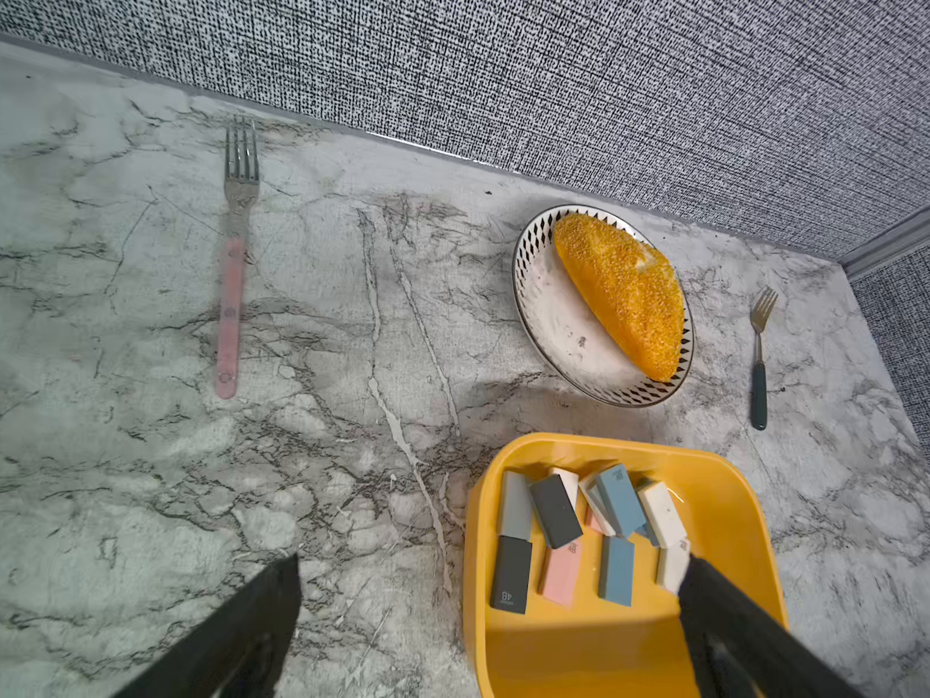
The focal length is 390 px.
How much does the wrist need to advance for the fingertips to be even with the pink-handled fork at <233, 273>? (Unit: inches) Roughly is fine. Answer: 9
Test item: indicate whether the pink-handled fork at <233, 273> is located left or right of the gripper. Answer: left
